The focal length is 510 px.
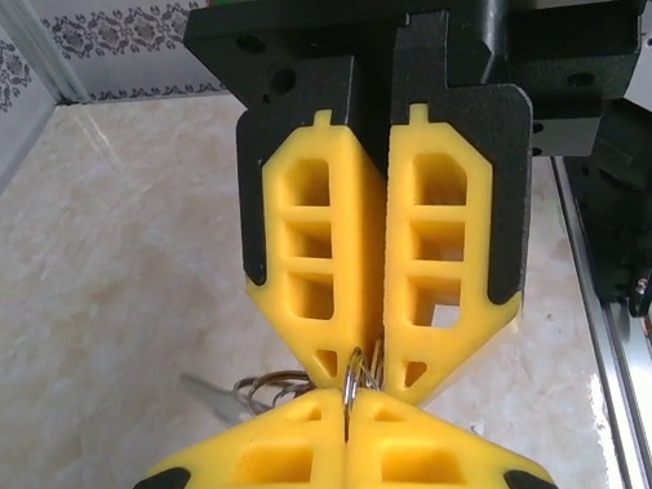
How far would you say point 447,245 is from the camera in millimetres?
104

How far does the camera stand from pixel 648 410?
38.8 centimetres

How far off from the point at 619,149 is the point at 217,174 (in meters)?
0.444

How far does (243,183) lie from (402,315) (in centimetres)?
4.4

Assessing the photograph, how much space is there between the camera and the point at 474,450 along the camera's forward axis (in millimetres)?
69

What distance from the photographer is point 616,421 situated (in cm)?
38.9

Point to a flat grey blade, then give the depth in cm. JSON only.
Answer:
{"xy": [203, 389], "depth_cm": 46.8}

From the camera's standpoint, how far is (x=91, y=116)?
30.15 inches

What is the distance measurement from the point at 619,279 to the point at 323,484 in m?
0.471

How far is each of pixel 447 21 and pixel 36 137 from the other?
823 millimetres

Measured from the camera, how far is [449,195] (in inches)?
4.17

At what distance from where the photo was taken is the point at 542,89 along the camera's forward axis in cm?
12.2

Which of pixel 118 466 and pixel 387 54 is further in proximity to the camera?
pixel 118 466

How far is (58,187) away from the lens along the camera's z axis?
2.222 feet

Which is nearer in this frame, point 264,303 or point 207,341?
point 264,303

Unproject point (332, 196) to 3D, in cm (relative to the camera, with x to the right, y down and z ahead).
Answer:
(0.1, -1.0, 10.4)

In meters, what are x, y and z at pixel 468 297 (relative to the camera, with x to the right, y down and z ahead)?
(0.027, 0.010, 0.095)

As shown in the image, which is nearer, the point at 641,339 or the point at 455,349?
the point at 455,349
